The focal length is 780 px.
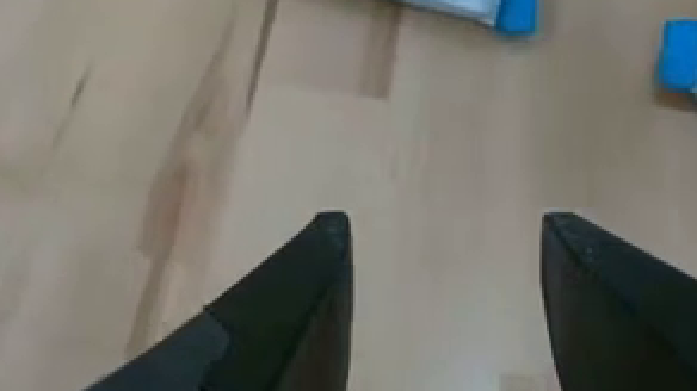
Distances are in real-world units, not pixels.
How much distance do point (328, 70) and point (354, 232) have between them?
57 millimetres

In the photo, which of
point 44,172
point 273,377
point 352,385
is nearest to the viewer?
point 273,377

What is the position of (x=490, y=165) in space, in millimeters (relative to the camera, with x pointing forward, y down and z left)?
(243, -10, -45)

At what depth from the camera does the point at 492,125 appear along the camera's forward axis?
248 millimetres

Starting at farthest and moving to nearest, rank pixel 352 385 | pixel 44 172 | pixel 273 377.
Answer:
pixel 44 172
pixel 352 385
pixel 273 377

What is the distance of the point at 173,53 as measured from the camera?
0.258m

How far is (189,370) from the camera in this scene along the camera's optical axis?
0.066m

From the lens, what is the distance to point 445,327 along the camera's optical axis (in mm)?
225

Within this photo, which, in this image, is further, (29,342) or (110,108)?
(110,108)

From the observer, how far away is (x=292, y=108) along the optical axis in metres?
0.250

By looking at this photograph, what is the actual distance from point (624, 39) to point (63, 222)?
0.631 ft

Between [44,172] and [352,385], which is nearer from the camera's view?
[352,385]

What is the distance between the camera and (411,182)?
241mm

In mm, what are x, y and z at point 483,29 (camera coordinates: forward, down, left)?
(261, -57, -47)

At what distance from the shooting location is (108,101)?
251 mm

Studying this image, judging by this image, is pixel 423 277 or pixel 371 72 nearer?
pixel 423 277

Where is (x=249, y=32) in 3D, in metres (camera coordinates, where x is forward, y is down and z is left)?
(0.261, -0.056, 0.034)

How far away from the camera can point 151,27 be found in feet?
0.858

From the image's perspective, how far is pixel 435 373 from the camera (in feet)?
0.723

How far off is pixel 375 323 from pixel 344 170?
0.158 feet

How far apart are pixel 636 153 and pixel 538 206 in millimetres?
38

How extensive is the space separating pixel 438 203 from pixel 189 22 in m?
0.105

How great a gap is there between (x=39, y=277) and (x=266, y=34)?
0.104 meters
